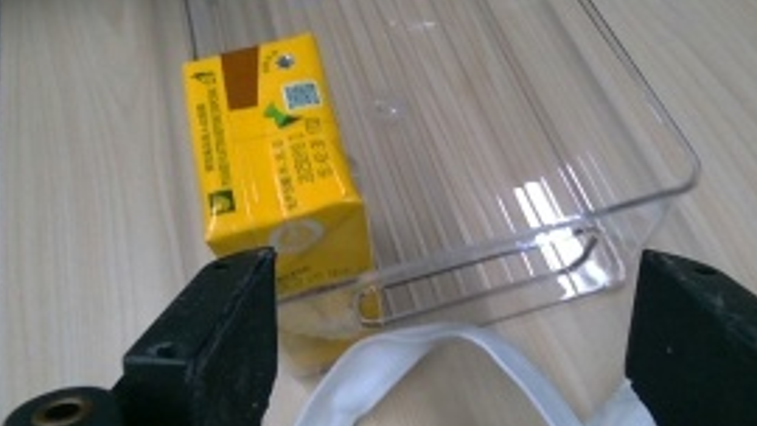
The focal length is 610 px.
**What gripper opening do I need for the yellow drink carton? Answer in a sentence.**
The width across the yellow drink carton works out to 37 mm.

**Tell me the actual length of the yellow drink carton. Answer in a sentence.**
Along its longest axis, the yellow drink carton measures 73 mm.

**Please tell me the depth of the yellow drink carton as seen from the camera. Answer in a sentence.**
Looking through the camera, the yellow drink carton is about 157 mm away.

